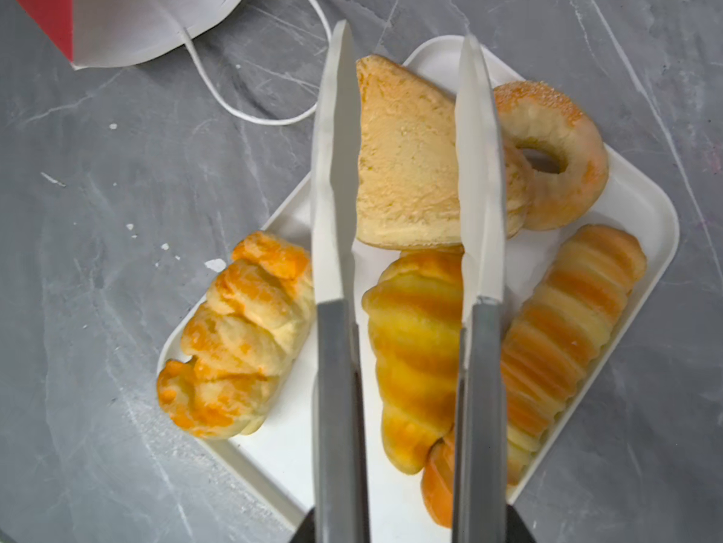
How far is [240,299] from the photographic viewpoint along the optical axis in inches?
9.04

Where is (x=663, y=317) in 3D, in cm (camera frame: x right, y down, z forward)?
(20.7, 2.9, 25.3)

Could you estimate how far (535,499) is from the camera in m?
0.24

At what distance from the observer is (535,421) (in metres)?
0.22

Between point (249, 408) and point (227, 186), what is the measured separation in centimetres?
14.7

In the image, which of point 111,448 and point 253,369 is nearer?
point 253,369

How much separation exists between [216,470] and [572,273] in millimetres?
247

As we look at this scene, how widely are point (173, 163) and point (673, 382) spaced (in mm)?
367

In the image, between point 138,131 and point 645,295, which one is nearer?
point 645,295

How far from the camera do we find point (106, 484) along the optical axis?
0.26m

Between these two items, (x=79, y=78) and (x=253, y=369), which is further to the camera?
(x=79, y=78)

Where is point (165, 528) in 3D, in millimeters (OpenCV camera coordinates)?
(-117, 146, 255)

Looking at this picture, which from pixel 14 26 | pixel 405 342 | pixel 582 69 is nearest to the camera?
pixel 405 342

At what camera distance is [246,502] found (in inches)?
9.98

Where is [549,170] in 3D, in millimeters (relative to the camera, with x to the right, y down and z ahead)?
(128, -63, 262)

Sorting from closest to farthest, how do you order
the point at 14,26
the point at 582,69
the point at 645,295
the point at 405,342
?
the point at 405,342 → the point at 645,295 → the point at 582,69 → the point at 14,26

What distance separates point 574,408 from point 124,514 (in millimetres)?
283

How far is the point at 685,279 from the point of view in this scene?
25.7 centimetres

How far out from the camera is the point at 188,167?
30.2cm

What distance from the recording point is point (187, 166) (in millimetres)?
302

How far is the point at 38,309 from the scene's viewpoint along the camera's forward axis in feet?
0.95

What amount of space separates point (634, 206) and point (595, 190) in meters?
0.05
